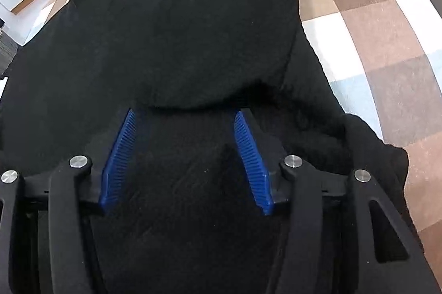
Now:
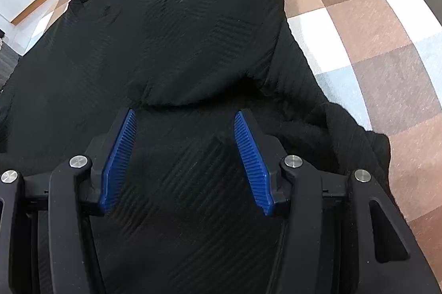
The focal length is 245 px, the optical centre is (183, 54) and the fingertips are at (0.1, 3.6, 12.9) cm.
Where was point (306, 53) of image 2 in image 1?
[320, 59]
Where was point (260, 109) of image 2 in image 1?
[275, 118]
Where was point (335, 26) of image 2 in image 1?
[349, 32]
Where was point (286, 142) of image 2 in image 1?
[300, 153]
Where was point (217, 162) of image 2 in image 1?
[228, 172]
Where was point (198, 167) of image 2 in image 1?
[207, 173]
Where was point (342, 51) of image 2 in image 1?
[357, 59]
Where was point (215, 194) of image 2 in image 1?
[223, 199]
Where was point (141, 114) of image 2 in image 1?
[147, 116]
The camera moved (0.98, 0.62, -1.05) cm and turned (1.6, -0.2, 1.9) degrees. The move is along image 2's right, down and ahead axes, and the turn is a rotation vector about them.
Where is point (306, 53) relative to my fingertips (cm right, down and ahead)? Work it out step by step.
In image 1: (320, 59)
Lens distortion: too large to triangulate
Estimated depth ≈ 18.9 cm
Right of the camera ≈ 10.4 cm
Down from the camera ≈ -0.1 cm
Offset = (right, down, depth) - fingertips = (10.4, -0.1, 18.9) - (0.1, 3.6, 12.9) = (10.3, -3.7, 6.0) cm
Between the fingers? no
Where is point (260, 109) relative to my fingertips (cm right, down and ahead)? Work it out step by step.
In image 1: (275, 118)
Lens distortion: too large to triangulate
Estimated depth ≈ 17.2 cm
Right of the camera ≈ 5.7 cm
Down from the camera ≈ 4.1 cm
Offset = (right, down, depth) - fingertips = (5.7, 4.1, 17.2) - (0.1, 3.6, 12.9) = (5.6, 0.5, 4.3) cm
Between the fingers? no
